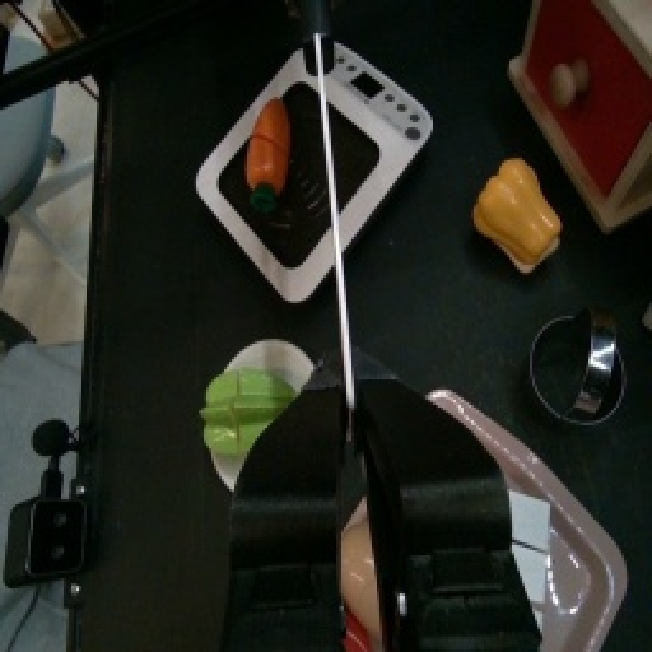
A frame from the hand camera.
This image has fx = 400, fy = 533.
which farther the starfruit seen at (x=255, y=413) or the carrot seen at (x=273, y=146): carrot
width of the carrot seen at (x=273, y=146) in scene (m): 0.041
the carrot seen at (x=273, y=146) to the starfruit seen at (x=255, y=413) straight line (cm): 20.7
